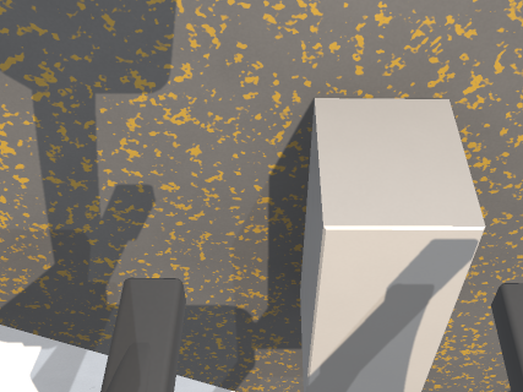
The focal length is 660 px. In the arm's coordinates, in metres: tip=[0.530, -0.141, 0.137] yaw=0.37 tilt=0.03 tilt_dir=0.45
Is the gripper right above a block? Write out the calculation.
Block: at (382, 248)
Where the gripper would land: (321, 72)
Gap right in the image ≈ 0.012 m
Gap up in the image ≈ -0.015 m
Image right, in the arm's axes = (cos(yaw), sin(yaw)) = (cos(0.37), sin(0.37)) = (0.932, 0.362)
Image up, in the arm's axes = (-sin(yaw), cos(yaw)) = (-0.362, 0.932)
Move = gap right · image right + gap up · image up = 0.012 · (0.932, 0.362) + (-0.015) · (-0.362, 0.932) = (0.017, -0.010) m
Target = tip + move = (0.530, -0.141) + (0.017, -0.010) = (0.547, -0.151) m
Length of the move = √(0.017² + (-0.010)²) = 0.01972 m
Lined up (within 0.02 m)? 0.01972 < 0.02, so yes
